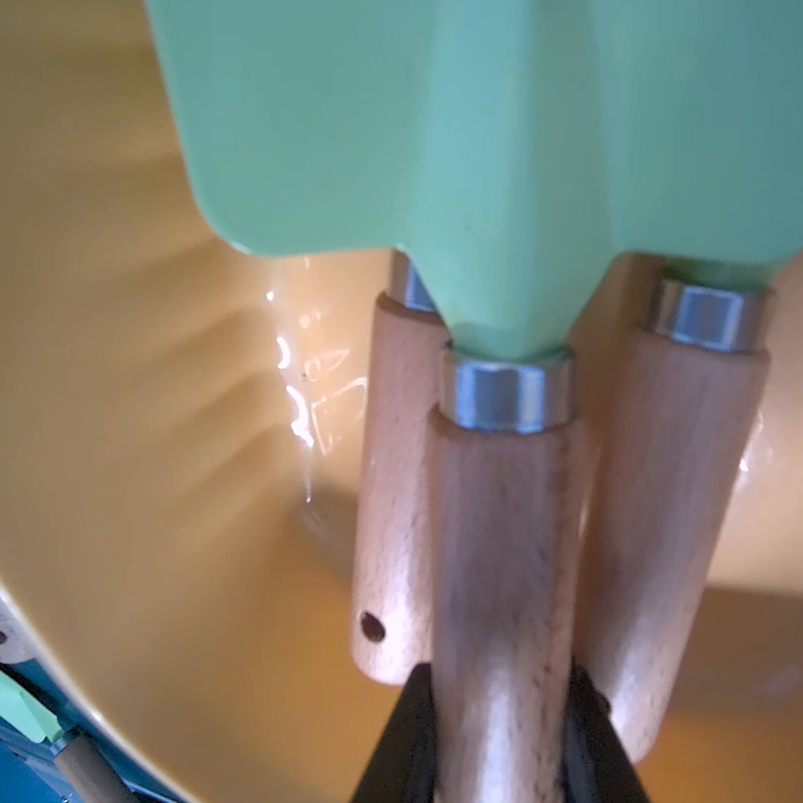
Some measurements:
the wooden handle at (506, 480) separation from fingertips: 54mm.
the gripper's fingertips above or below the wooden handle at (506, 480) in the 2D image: Below.
